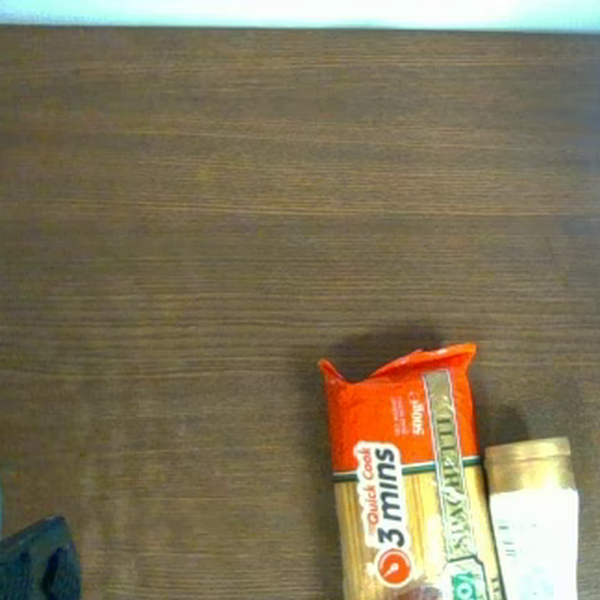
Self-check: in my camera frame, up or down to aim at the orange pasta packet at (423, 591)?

The answer is down.

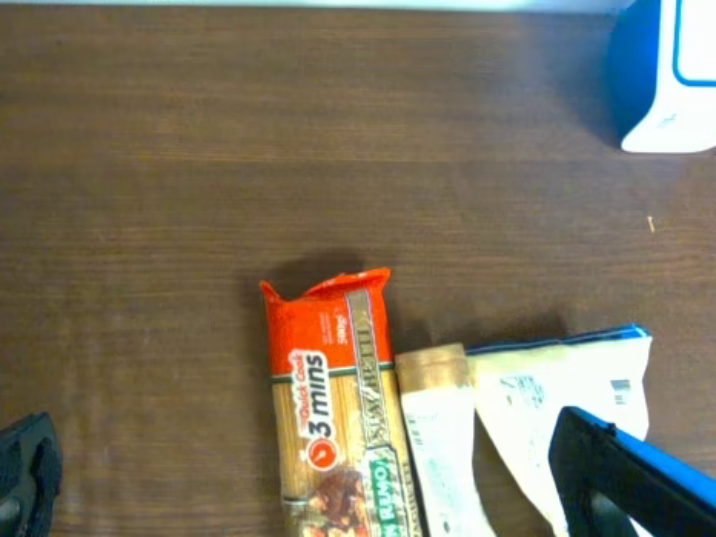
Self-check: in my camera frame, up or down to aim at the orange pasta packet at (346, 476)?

The answer is down.

